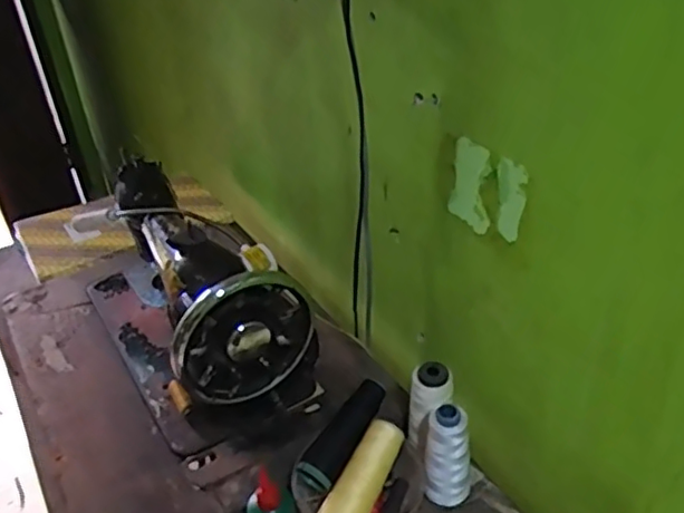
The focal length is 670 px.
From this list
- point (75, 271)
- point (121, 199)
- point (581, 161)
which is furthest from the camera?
point (75, 271)

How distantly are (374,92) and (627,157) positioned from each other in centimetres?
30.6

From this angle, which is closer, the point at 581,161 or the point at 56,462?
the point at 581,161

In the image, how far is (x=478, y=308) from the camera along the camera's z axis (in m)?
0.668

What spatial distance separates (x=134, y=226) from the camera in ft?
2.642

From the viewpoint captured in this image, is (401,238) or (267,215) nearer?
(401,238)

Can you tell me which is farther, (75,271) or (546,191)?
(75,271)

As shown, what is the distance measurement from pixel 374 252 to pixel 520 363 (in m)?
0.225

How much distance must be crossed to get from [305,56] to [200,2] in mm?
529

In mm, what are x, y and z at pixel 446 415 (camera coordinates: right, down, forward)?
(95, 144, 607)

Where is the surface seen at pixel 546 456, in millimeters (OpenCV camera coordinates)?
(203, 199, 662)

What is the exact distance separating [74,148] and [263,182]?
1.419 m

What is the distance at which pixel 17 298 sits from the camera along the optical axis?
939mm

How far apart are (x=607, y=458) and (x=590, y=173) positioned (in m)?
0.263

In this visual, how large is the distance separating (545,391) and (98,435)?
18.61 inches

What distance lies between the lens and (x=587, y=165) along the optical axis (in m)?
0.479

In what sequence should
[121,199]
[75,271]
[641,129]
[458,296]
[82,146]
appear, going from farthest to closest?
[82,146]
[75,271]
[121,199]
[458,296]
[641,129]

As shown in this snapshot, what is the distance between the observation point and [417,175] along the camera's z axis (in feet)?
2.258

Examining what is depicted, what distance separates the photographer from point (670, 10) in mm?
389

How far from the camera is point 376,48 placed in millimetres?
657

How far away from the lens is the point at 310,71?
0.786m

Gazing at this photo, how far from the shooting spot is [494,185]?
0.579m

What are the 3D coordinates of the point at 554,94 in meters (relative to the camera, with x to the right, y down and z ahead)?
(0.155, -0.119, 0.487)
